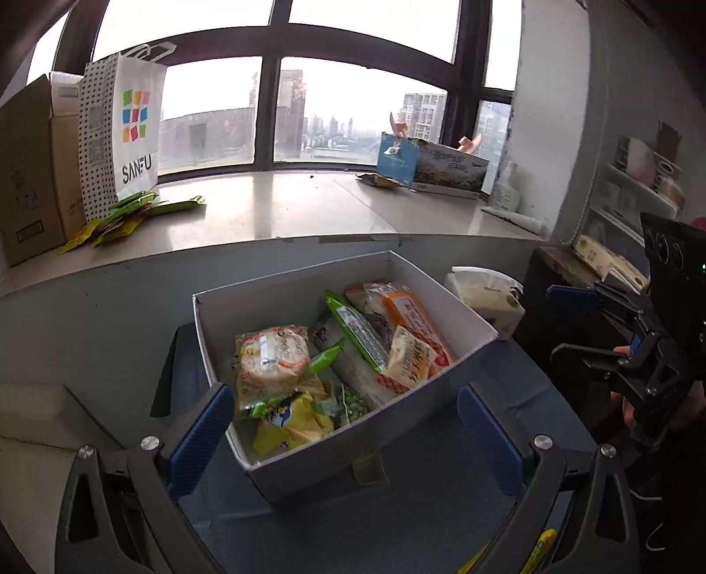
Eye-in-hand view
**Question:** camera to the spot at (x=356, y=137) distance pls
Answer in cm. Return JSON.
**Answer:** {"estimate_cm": 83.2}

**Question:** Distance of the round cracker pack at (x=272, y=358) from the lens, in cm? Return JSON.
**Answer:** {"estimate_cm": 25.9}

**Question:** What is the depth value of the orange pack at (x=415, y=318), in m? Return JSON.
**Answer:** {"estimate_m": 0.334}

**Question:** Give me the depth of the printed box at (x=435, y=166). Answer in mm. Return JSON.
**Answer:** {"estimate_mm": 700}

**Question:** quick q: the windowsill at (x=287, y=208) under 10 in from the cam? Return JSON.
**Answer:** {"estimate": false}

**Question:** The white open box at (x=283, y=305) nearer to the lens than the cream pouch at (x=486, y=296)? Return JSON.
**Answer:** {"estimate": true}

